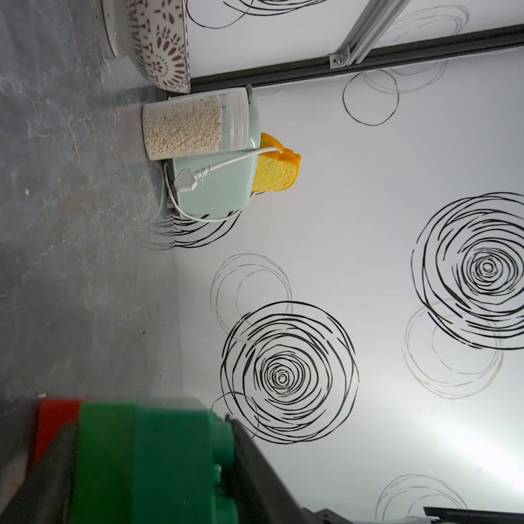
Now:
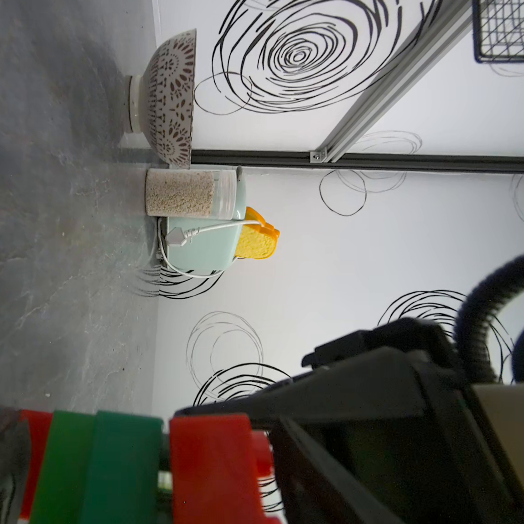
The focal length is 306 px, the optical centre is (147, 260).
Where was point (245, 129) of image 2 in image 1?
[250, 41]
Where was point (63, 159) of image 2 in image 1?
[6, 87]
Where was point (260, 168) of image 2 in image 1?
[273, 86]
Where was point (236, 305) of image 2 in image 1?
[258, 244]
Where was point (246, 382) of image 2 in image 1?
[276, 321]
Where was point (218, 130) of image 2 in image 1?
[220, 48]
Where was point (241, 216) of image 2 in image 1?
[256, 145]
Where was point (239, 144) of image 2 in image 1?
[246, 61]
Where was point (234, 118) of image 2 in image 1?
[237, 29]
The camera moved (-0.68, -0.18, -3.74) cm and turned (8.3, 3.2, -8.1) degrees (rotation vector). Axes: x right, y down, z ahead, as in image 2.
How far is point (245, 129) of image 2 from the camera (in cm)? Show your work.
Match in image 1: (250, 41)
Lens distortion: small, but non-square pixels can throw off triangulation
Depth by eye ≈ 72.2 cm
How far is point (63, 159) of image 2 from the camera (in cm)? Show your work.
Match in image 1: (6, 87)
Lens distortion: small, but non-square pixels can throw off triangulation
Depth by eye ≈ 14.7 cm
